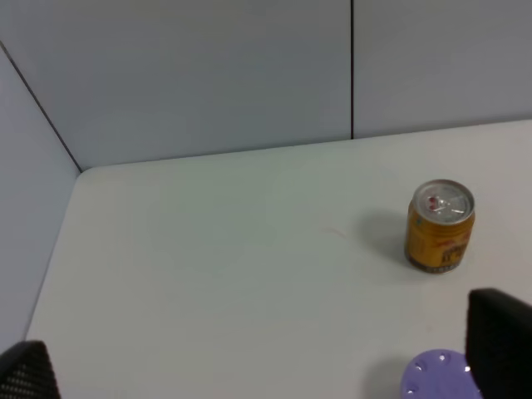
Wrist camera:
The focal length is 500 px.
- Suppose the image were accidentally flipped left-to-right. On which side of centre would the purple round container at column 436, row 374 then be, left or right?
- left
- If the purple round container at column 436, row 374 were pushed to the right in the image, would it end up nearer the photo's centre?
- no
